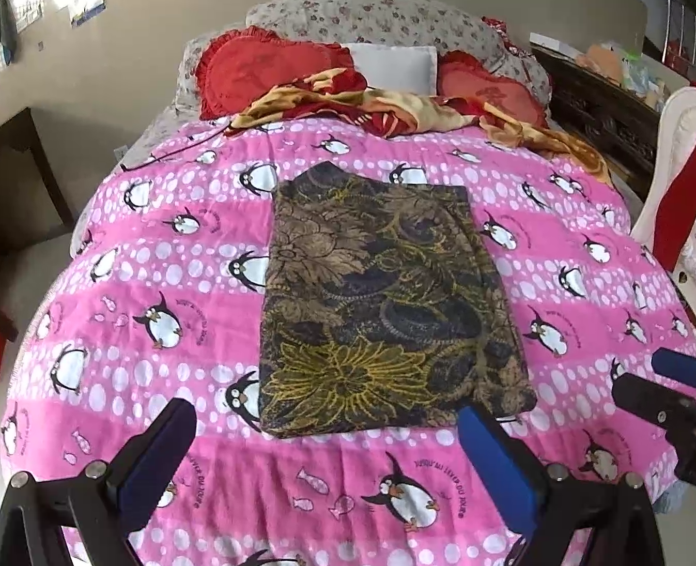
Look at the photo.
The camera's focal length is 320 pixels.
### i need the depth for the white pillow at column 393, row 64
Its depth is about 75 centimetres.

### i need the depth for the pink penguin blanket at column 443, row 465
Its depth is about 20 centimetres.

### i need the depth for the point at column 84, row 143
Its depth is about 102 centimetres.

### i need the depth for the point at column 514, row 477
Its depth is about 6 centimetres.

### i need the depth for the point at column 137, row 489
Its depth is about 5 centimetres.

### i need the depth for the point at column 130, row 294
Its depth is about 26 centimetres.

